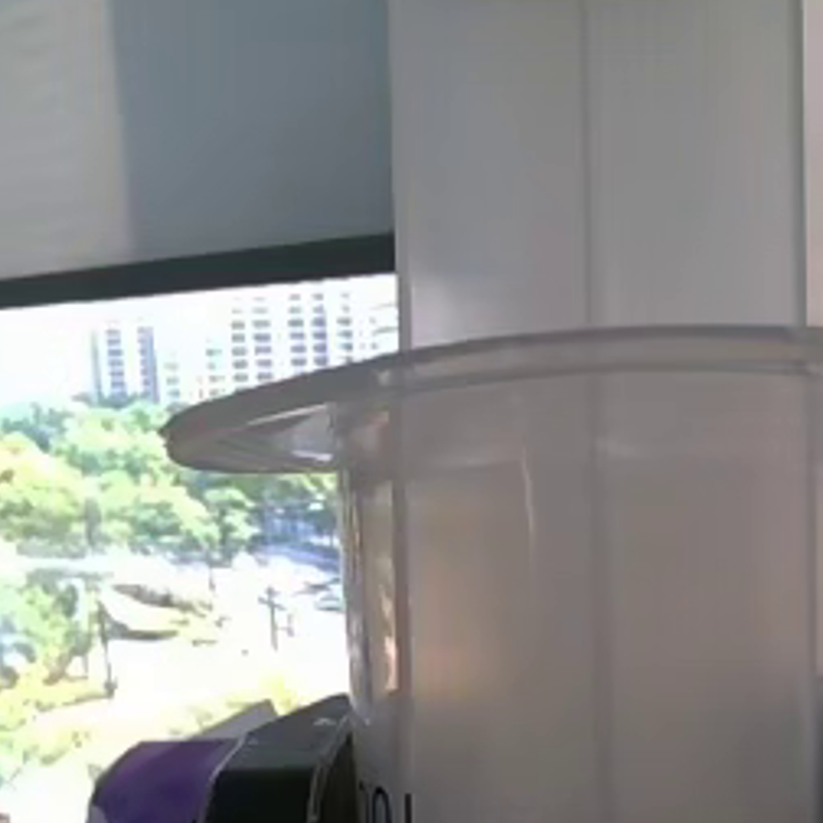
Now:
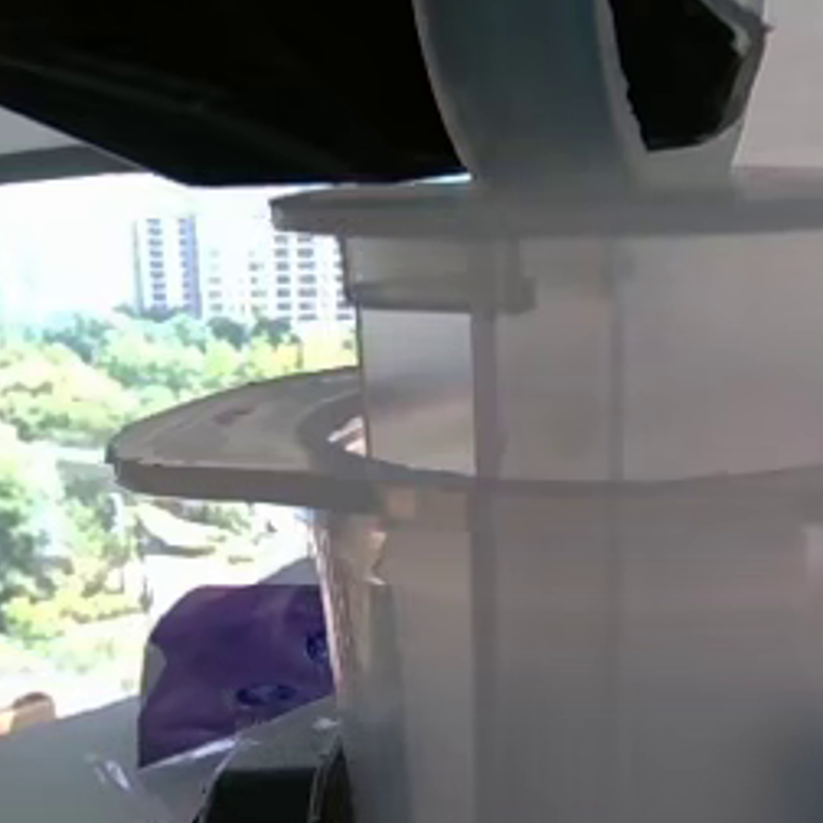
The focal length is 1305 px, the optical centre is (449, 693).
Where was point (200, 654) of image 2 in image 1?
[141, 814]
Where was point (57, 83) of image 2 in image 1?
moved
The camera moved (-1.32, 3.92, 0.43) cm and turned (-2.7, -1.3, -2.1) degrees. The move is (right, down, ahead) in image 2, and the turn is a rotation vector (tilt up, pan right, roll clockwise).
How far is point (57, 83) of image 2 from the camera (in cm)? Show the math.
In image 1: it moved, so can't triangulate
Depth ~ 7.5 cm
